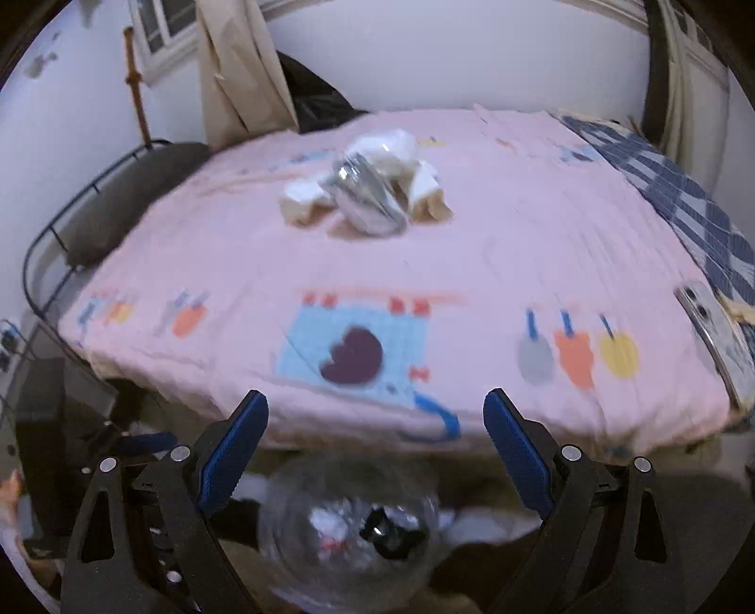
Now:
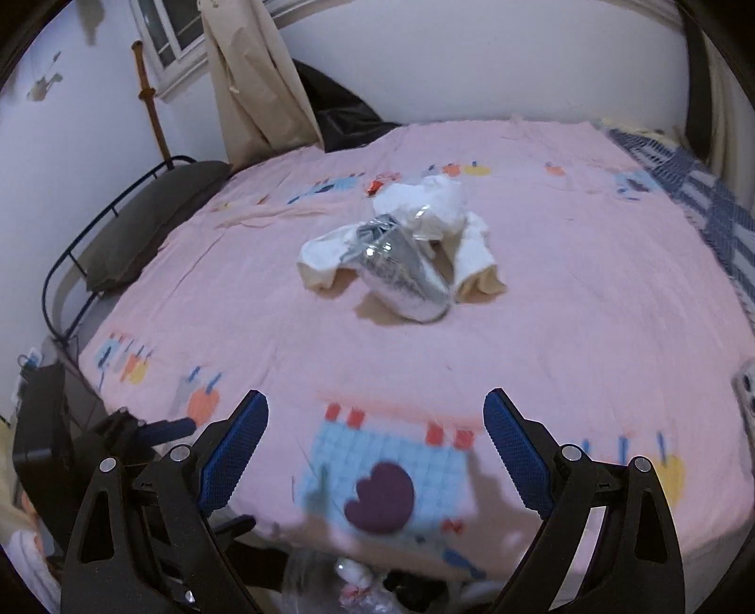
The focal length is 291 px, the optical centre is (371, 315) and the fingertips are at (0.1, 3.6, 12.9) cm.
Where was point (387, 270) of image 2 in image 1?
[356, 193]
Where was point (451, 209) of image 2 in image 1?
[406, 151]
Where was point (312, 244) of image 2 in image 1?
[293, 185]
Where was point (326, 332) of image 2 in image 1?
[304, 249]
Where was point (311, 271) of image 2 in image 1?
[292, 204]
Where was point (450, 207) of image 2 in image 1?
[406, 150]
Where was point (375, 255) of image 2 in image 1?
[348, 179]
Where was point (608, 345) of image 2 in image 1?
[544, 251]
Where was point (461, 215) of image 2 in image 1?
[414, 158]
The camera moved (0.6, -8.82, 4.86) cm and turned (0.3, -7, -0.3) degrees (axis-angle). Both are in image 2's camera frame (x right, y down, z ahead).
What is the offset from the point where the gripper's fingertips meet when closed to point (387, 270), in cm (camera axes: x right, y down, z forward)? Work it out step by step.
In image 1: (356, 193)
Lens distortion: too large to triangulate
Depth ~ 21.9 cm
Right of the camera = (x - centre x) * depth / focal length = (387 - 371) * 21.9 / 291 = 1.2 cm
Down from the camera = (y - centre y) * depth / focal length = (270 - 315) * 21.9 / 291 = -3.4 cm
Offset = (right, down, depth) - fingertips = (1.2, -3.4, 21.9) - (0.1, 3.6, 12.9) = (1.1, -7.0, 9.0) cm
Between the fingers? no
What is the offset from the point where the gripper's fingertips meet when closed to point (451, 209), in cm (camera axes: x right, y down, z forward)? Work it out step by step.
In image 1: (406, 151)
Lens distortion: too large to triangulate
Depth ~ 22.3 cm
Right of the camera ~ 6.6 cm
Down from the camera ~ -8.7 cm
Offset = (right, down, depth) - fingertips = (6.6, -8.7, 22.3) - (0.1, 3.6, 12.9) = (6.5, -12.3, 9.4) cm
Between the fingers? no
